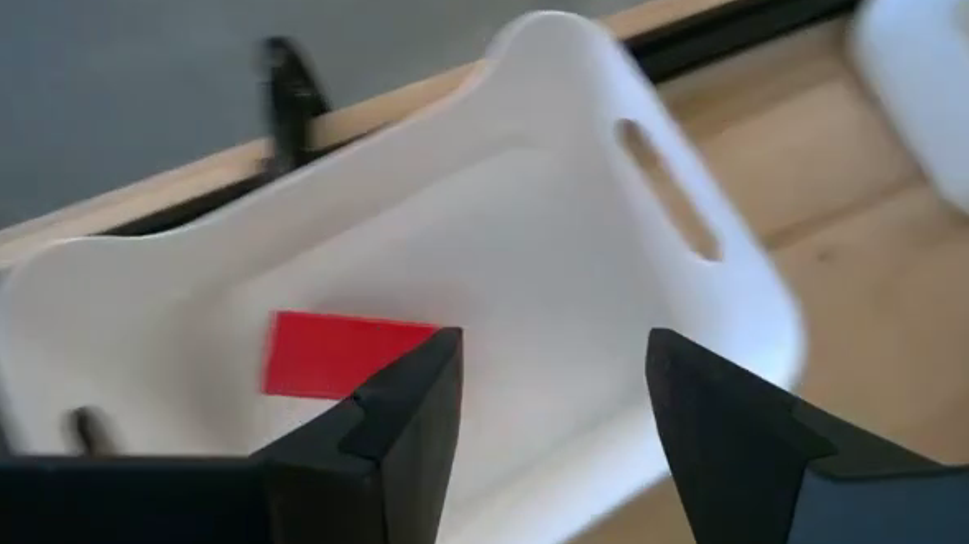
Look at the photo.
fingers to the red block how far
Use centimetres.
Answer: approx 11.5 cm
